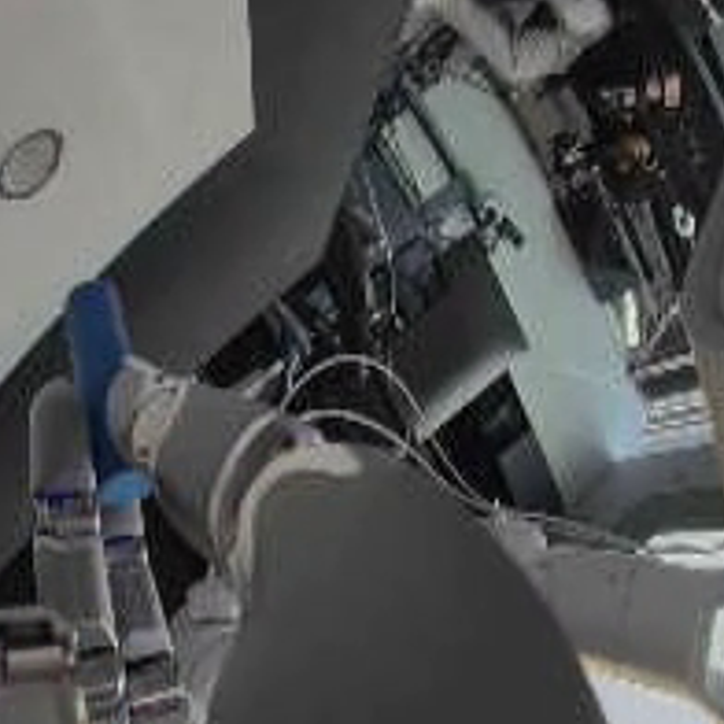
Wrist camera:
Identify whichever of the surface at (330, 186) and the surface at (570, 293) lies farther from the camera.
the surface at (570, 293)
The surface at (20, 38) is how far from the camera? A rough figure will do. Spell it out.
four inches
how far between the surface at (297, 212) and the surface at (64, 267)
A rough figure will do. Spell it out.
ten inches
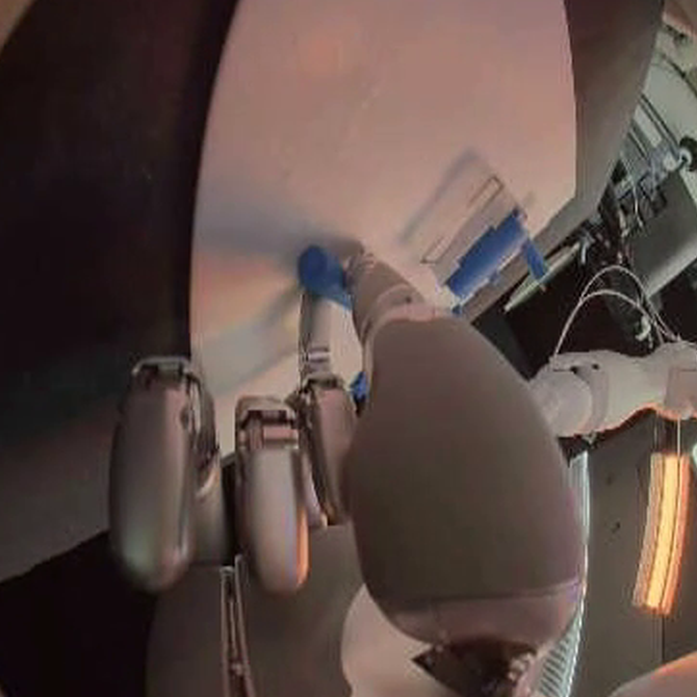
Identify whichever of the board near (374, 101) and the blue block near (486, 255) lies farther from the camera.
the blue block
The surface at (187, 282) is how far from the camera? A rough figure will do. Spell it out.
three inches
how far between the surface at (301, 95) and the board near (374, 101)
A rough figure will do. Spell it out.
one inch
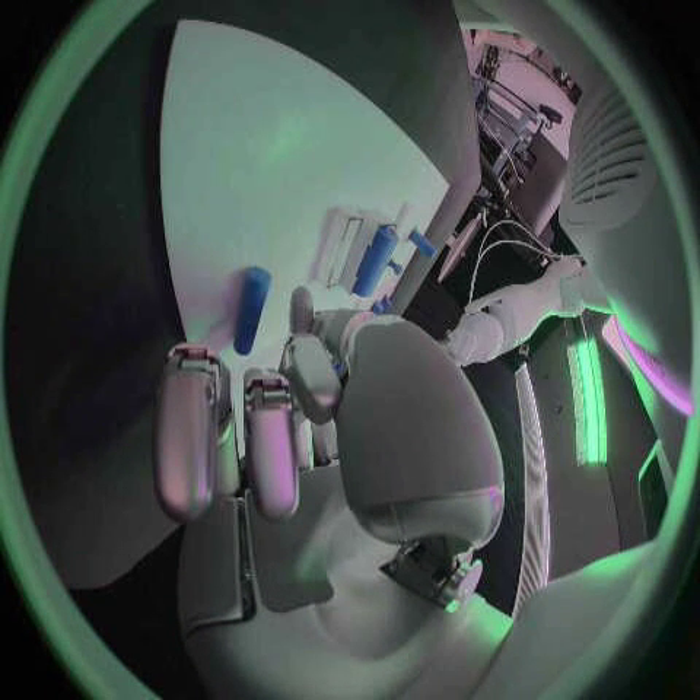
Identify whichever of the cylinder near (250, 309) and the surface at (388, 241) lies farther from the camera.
the surface at (388, 241)
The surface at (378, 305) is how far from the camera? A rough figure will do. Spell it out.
thirteen inches
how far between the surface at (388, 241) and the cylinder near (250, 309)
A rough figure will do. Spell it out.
five inches
